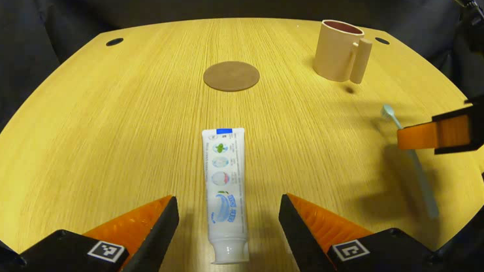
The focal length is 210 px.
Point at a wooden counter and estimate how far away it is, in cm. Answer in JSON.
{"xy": [89, 138], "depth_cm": 21.3}
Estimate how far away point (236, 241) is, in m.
0.126
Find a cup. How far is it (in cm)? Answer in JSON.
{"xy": [338, 51], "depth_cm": 26.1}
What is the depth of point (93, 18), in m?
0.484
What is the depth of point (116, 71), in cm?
32.6
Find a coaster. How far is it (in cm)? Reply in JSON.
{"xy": [231, 76], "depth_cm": 30.1}
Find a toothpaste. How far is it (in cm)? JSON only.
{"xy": [226, 191], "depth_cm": 15.7}
